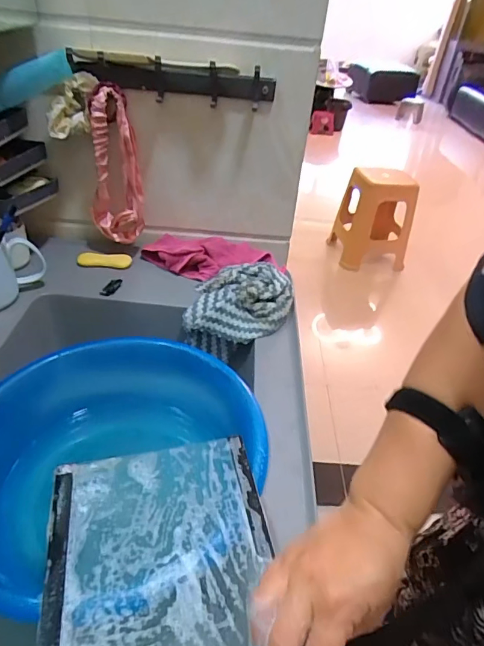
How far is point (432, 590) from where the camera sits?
0.436 metres

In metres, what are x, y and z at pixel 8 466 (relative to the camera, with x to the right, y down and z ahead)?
(-0.274, 0.168, 0.529)

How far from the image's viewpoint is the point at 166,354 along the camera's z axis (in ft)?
2.029

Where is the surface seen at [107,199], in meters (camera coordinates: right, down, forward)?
(-0.217, -0.199, 0.728)

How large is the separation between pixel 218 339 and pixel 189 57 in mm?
397

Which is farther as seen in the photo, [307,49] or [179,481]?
[307,49]

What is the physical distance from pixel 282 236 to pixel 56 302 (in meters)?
0.389

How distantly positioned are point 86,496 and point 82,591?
85 millimetres

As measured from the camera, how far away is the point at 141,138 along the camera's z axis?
0.683 meters

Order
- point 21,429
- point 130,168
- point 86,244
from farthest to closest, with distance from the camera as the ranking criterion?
point 86,244, point 130,168, point 21,429

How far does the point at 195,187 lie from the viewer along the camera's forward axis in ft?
2.425

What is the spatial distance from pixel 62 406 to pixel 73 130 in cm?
40.2

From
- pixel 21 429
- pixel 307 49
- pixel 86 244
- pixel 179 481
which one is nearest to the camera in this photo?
pixel 179 481

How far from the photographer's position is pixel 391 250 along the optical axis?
2244 mm

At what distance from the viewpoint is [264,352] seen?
24.30 inches

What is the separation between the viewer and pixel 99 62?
0.633 m

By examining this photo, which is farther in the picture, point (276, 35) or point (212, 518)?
point (276, 35)

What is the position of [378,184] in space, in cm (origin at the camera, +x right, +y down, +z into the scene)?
(65.2, -66.1, 214.8)

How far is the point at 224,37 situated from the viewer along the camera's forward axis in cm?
61.8

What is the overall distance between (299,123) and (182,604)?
0.625m

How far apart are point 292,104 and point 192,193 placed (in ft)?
0.678

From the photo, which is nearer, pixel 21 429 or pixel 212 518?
pixel 212 518

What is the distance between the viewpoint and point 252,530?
39.6 cm
